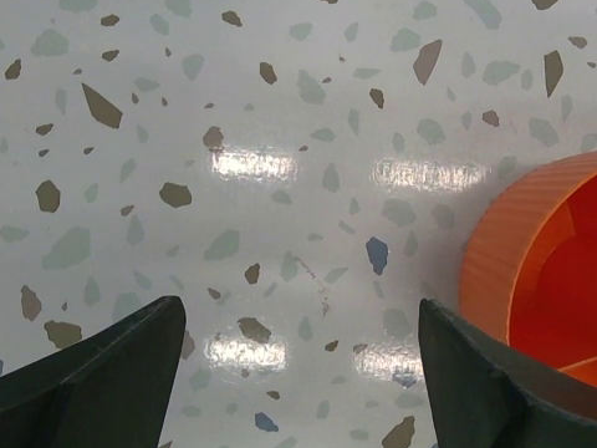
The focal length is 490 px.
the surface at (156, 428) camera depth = 4.9 in
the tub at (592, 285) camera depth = 7.8 in
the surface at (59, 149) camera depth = 11.5 in
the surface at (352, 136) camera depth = 11.1 in
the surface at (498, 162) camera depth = 10.9 in
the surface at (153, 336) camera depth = 4.8 in
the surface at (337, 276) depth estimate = 11.2 in
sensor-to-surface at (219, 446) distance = 11.4 in
